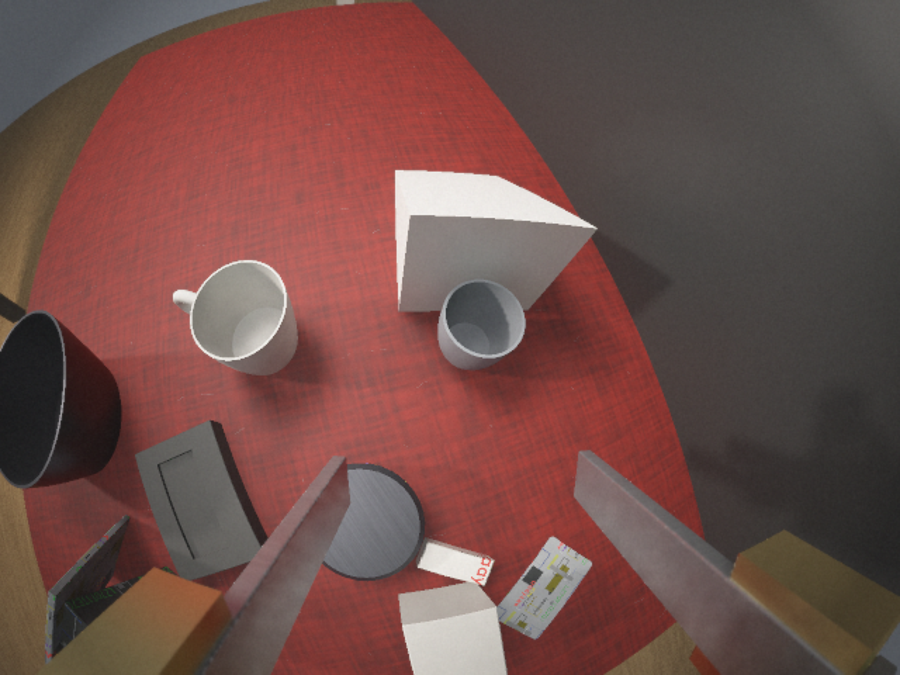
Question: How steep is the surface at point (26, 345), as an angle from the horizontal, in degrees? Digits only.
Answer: 82

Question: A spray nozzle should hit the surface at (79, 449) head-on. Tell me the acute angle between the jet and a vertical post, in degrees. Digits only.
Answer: 81

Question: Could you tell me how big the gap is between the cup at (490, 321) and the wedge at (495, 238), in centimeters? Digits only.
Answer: 0.5

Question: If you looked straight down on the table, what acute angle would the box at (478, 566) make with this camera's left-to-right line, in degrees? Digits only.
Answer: 20

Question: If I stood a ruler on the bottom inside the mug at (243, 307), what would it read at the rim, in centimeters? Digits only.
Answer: 6.3

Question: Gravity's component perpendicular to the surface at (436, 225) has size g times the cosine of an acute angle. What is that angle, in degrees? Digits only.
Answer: 90

